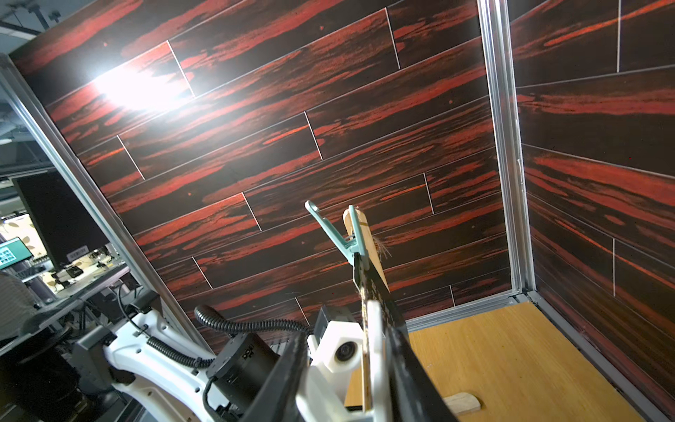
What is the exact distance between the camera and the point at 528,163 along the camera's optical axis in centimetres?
53.0

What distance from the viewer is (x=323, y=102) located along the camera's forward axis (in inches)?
21.70

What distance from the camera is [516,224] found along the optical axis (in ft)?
2.01

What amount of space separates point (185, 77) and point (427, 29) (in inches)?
21.51

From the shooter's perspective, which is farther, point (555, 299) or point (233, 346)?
point (555, 299)

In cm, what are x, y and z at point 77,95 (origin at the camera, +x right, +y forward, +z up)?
(-63.1, 56.3, 25.2)

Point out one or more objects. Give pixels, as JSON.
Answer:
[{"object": "white clothespin", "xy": [358, 236]}]

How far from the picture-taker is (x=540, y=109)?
446mm

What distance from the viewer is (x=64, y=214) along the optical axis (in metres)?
0.63

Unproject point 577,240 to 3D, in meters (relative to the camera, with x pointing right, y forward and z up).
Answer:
(0.454, 0.454, -0.056)

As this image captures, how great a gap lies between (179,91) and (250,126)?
0.571 ft

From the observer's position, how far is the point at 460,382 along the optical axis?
1.684 feet

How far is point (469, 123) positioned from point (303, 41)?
0.41 metres

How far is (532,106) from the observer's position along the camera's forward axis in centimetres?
46.4

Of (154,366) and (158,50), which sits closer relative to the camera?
(154,366)

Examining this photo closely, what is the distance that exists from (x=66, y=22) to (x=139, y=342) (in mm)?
671

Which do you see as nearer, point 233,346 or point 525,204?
point 233,346

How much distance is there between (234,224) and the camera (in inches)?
26.16
